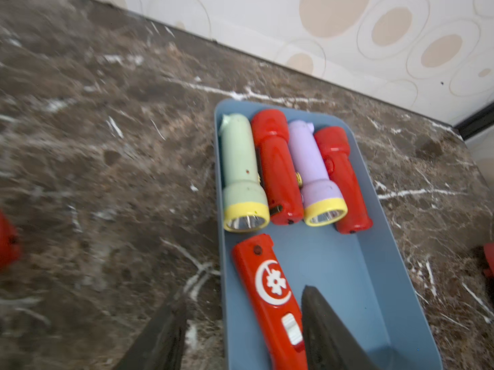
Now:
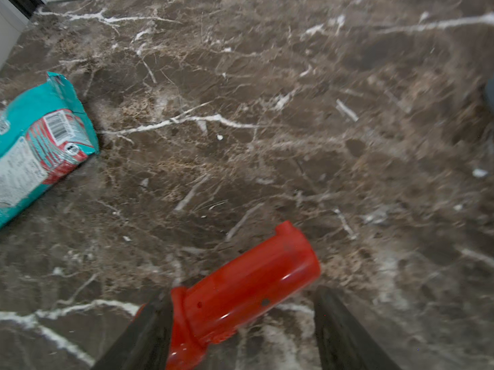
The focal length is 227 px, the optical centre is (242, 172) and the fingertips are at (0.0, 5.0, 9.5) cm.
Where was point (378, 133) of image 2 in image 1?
[134, 149]
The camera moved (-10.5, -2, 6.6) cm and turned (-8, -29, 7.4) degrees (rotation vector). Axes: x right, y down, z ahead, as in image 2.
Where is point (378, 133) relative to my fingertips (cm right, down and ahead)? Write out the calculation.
Same point in image 1: (134, 149)
Lens distortion: small
Corrected for the turn = (134, 149) rotated by (8, 29, -7.4) degrees = (251, 126)
Disparity in x = 251 − 378 = -127 px
Pixels from centre = 251 − 242 = 9 px
Depth = (focal length × move right − pixels from centre × move ahead) / disparity = (227 × (-10.5) − 9 × 6.6) / (-127) = (-2383.5 − 59.4) / (-127) = -2442.9 / (-127) = 19.2 cm
Right of the camera ≈ 11.5 cm
Down from the camera ≈ -3.1 cm
Offset = (right, down, depth) − fingertips = (11.5, -3.1, 19.2) − (0.0, 5.0, 9.5) = (11.5, -8.1, 9.7) cm
Would the fingertips close on that exact spot? no
